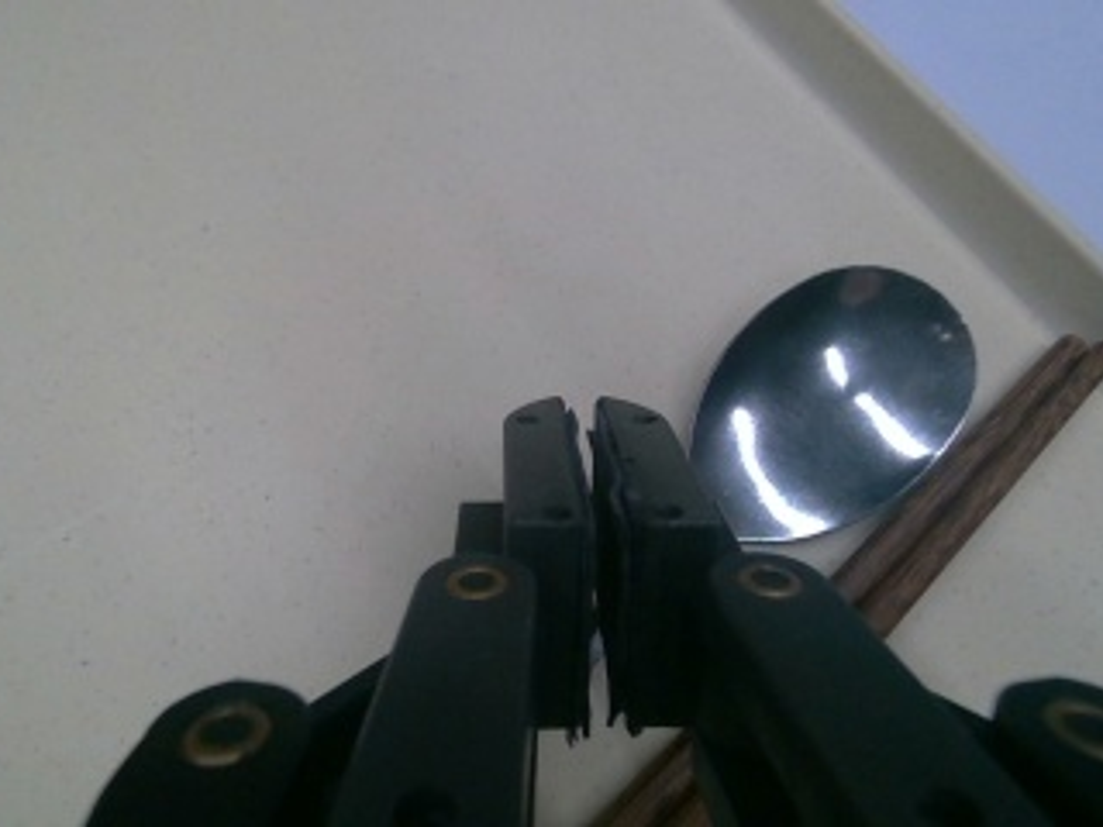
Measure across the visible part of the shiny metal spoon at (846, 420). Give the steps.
Actual size ≈ 3.5 cm
Opposite edges: (748, 323), (909, 483)
Size in the image = √((909 − 748)² + (483 − 323)²) = 227 px
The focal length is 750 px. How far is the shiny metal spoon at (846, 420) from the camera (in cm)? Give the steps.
Depth = focal length × actual size ÷ size in the image = 750 × 3.5 ÷ 227 = 11.6 cm
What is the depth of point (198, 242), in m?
0.138
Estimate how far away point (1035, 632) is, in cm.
11.7
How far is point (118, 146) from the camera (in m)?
0.145
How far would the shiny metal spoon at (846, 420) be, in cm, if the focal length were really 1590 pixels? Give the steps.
Depth = focal length × actual size ÷ size in the image = 1590 × 3.5 ÷ 227 = 24.5 cm
